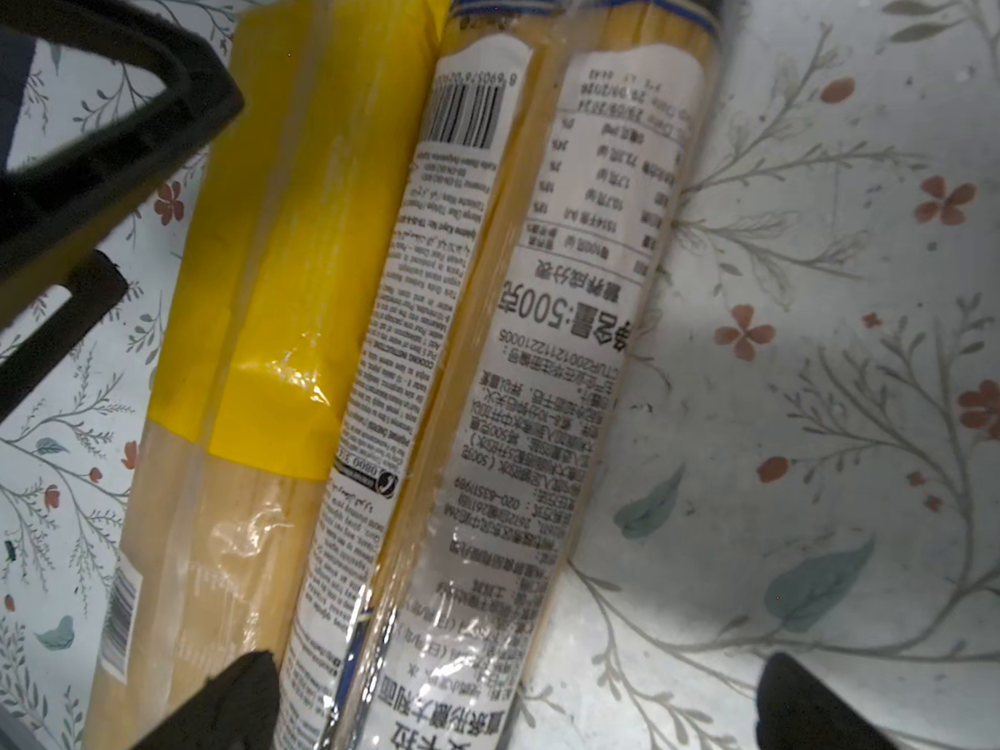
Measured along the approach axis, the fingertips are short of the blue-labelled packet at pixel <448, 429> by 5.6 cm.
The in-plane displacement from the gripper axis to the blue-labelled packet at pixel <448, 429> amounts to 1.8 cm to the left and 2.1 cm up.
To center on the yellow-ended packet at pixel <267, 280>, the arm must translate left.
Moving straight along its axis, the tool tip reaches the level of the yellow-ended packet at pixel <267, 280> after 9.4 cm.
